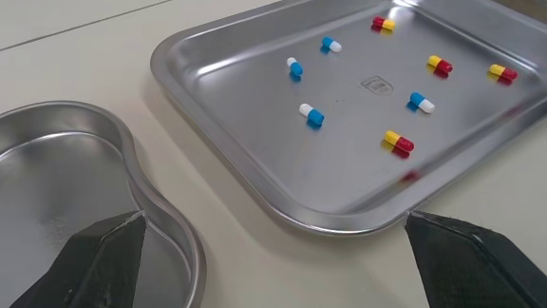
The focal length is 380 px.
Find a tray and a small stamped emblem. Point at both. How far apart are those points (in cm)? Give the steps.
Tray: at (330, 180), depth ~ 22.7 cm
Small stamped emblem: at (374, 85), depth ~ 29.1 cm
Gap across the image ~ 9.0 cm
Depth gap = 29.1 - 22.7 = 6.4 cm
Straight-line distance = sqrt(gap across the image**2 + depth gap**2) = sqrt(9.0**2 + 6.4**2) = 11.0 cm
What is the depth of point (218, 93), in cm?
27.5
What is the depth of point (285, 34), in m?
0.325
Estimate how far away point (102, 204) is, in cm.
20.8
